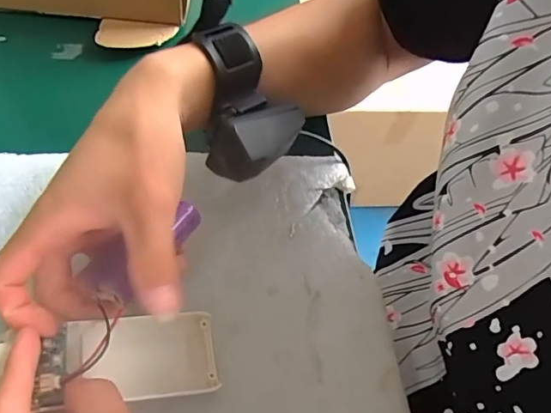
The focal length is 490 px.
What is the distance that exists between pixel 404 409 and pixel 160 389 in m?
0.125

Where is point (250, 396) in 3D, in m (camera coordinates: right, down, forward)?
(-0.014, 0.098, 0.251)

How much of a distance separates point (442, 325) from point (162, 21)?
335mm

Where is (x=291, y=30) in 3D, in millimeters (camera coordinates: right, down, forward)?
(9, -113, 325)

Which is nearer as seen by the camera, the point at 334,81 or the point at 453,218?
the point at 453,218

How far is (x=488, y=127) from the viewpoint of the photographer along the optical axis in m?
0.244

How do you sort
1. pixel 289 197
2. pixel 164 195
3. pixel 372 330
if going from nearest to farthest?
pixel 164 195 → pixel 372 330 → pixel 289 197

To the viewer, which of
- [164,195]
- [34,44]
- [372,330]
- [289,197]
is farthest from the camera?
[34,44]

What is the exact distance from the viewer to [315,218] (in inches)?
12.85

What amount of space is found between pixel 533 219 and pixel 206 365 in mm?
171

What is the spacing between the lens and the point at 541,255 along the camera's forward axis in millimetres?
234

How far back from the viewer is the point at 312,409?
251 millimetres

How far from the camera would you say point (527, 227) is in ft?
0.784

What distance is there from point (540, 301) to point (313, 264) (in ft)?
0.394

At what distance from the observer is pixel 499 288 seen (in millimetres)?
242

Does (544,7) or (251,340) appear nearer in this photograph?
(544,7)

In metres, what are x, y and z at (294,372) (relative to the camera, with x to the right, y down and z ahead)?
(0.010, 0.089, 0.262)

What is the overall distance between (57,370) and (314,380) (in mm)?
130

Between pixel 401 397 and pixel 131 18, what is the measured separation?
0.364 meters

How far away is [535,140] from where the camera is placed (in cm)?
23.7

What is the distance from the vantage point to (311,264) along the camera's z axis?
30.3cm

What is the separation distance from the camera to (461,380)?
0.252 meters

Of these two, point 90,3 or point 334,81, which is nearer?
point 334,81
